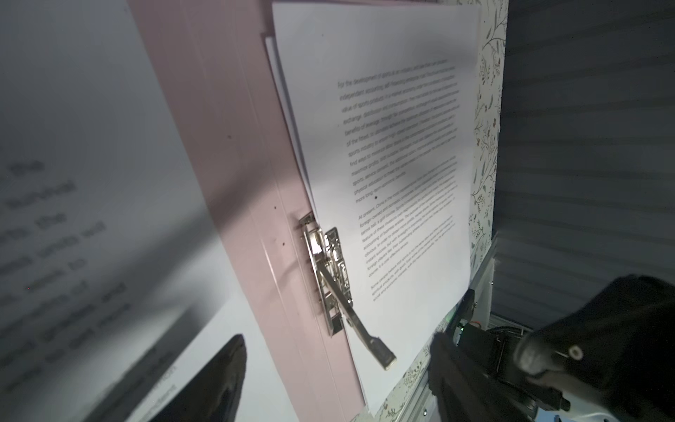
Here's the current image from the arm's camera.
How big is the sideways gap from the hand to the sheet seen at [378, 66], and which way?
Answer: right by 3.2 centimetres
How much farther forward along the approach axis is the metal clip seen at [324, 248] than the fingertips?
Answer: 6.7 centimetres
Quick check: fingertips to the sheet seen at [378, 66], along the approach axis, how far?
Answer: 13.1 centimetres
